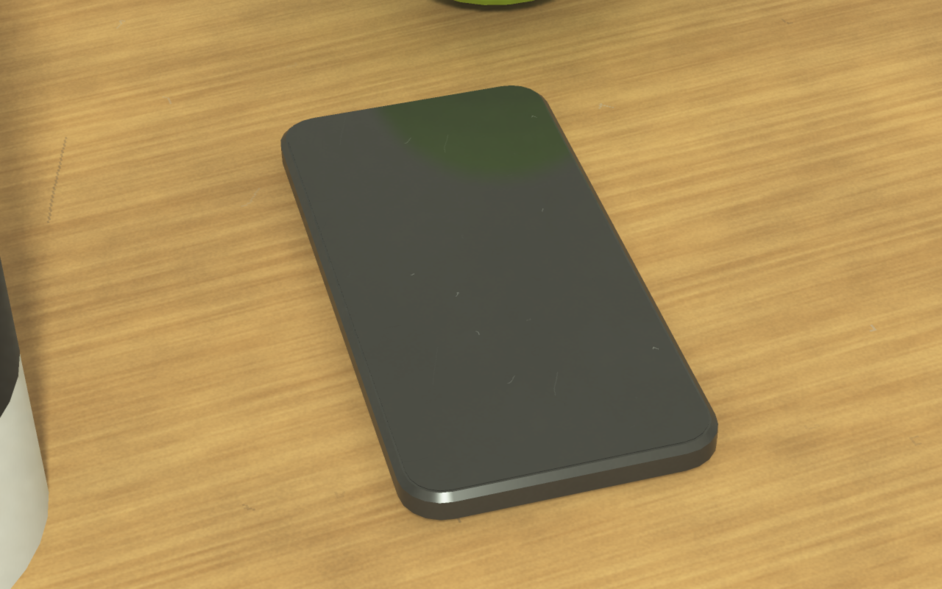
Prompt: Is the surface at column 522, row 319 at less than 20cm from the camera?
Response: no

Prompt: Range to the phone at column 490, row 305?
Response: roughly 49.0cm

Prompt: i need the depth for the surface at column 321, row 244
Response: roughly 51.0cm

Prompt: Which one is deeper in the image, the surface at column 608, row 381 or the surface at column 844, row 43?
Response: the surface at column 844, row 43

Prompt: What is the depth value of the surface at column 188, row 104?
Response: roughly 57.3cm

Prompt: Checking: how far is the surface at column 844, row 43 from the phone at column 490, row 305?
Response: roughly 15.8cm

